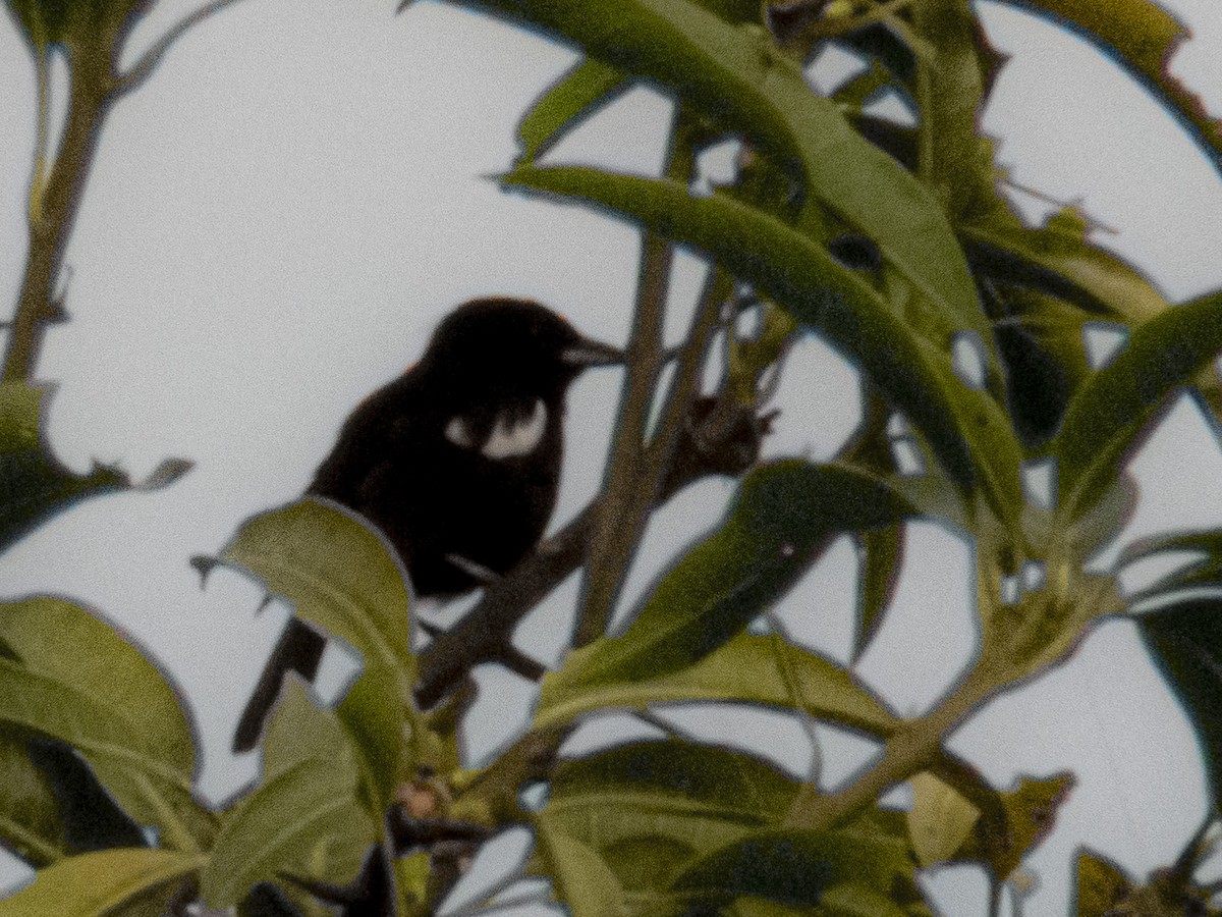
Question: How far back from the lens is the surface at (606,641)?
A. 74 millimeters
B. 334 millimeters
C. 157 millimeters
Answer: B. 334 millimeters

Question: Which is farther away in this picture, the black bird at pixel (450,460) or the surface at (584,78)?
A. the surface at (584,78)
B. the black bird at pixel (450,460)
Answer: B. the black bird at pixel (450,460)

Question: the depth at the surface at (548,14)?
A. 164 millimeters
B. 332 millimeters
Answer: B. 332 millimeters

